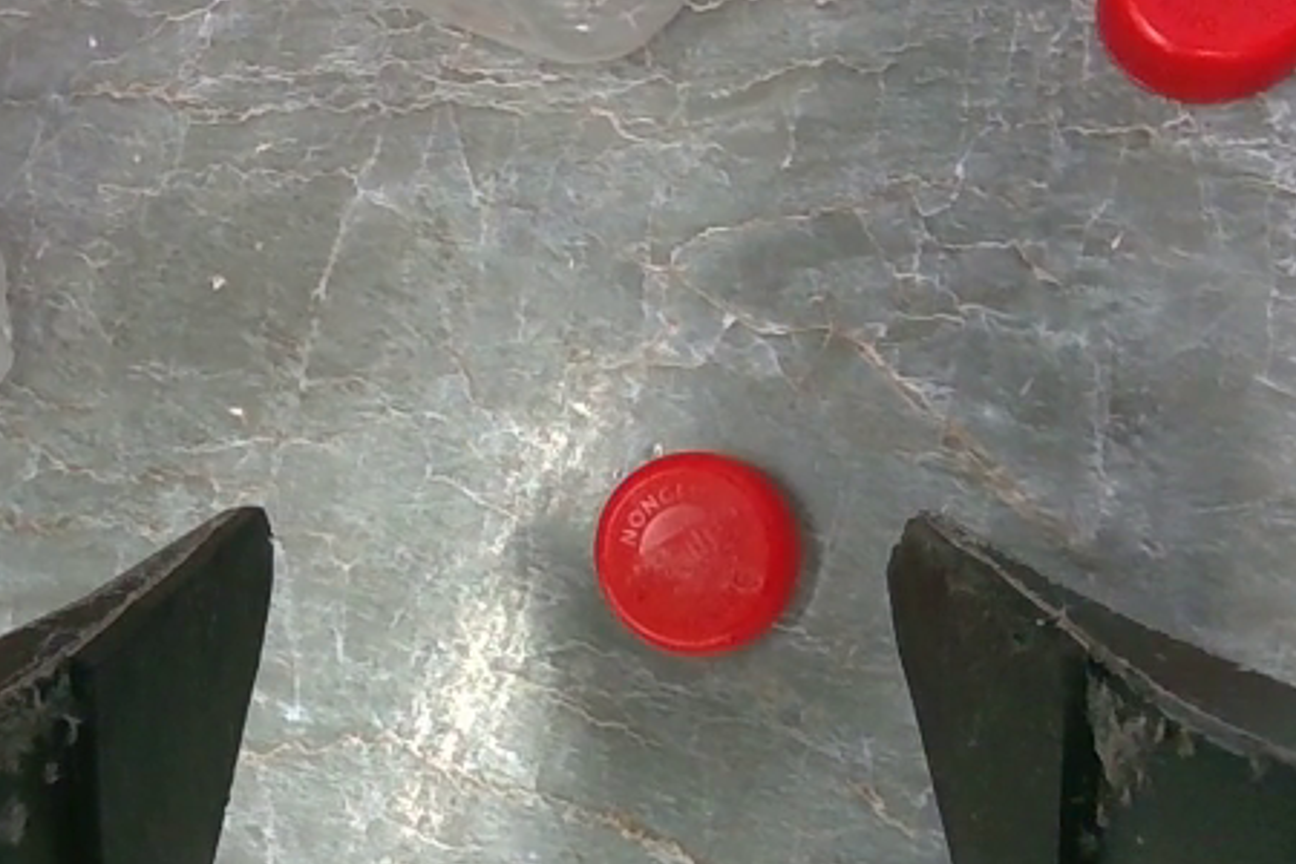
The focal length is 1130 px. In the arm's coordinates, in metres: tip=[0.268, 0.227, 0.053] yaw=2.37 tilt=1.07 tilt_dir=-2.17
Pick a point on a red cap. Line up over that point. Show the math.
Red cap: at (692, 548)
Going straight down, the gripper lands at: (635, 546)
Gap right in the picture ≈ 0.008 m
Gap up in the picture ≈ 0.000 m
Picture right, in the arm's axes = (cos(yaw), sin(yaw)) = (cos(2.37), sin(2.37)) = (-0.717, 0.697)
Picture up, in the arm's axes = (-sin(yaw), cos(yaw)) = (-0.697, -0.717)
Move = gap right × picture right + gap up × picture up = 0.008 × (-0.717, 0.697) + 0.000 × (-0.697, -0.717) = (-0.006, 0.006) m
Target = tip + move = (0.268, 0.227) + (-0.006, 0.006) = (0.262, 0.233) m
Length of the move = √((-0.006)² + 0.006²) = 0.008 m
Lined up before moving (within 0.02 m)? 0.008 < 0.02, so yes
